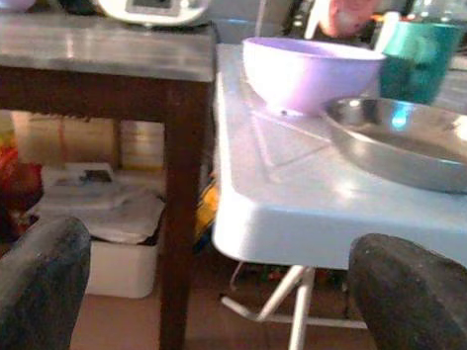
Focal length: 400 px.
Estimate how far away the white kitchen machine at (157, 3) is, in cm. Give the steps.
Actual size ≈ 24.7 cm
Edges: (99, 3), (209, 3)
Size in pixels = 209 - 99 = 110 px
Distance from the camera = focal length · actual size / size in pixels = 400 · 24.7 / 110 = 89.8 cm
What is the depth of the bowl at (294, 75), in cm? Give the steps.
Actual size ≈ 12.4 cm
Edges: (245, 69), (370, 85)
Size in pixels = √((370 - 245)² + (85 - 69)²) = 126 px
Distance from the camera = focal length · actual size / size in pixels = 400 · 12.4 / 126 = 39.4 cm
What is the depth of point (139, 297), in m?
1.17
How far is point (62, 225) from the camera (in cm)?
8.8
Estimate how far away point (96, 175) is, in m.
1.17
